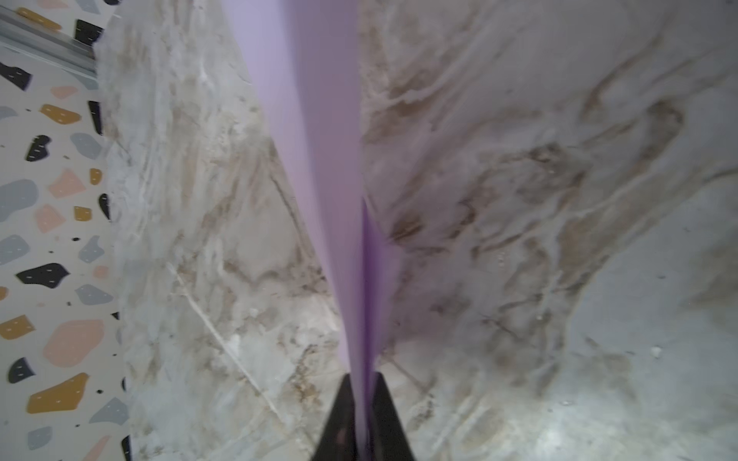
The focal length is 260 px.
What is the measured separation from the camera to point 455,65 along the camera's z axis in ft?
0.43

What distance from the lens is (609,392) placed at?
0.332ft

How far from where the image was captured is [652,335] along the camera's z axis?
0.312ft

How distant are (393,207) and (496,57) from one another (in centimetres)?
8.1

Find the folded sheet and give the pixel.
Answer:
(314, 140)

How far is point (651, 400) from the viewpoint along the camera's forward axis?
9.5 cm

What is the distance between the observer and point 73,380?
13.76 inches

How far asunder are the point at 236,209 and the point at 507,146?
202 millimetres

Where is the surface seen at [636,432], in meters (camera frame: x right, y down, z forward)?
(0.103, 0.067, 0.097)

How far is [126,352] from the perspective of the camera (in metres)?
0.34

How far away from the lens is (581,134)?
0.10 meters

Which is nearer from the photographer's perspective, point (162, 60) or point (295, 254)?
point (295, 254)

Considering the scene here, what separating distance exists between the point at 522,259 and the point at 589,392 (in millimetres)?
54

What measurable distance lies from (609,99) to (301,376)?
21.4 centimetres

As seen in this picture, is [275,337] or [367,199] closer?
[367,199]

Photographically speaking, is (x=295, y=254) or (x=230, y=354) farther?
(x=230, y=354)

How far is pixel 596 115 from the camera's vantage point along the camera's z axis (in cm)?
10.3

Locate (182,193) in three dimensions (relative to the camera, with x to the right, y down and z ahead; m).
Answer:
(-0.186, -0.048, 0.265)
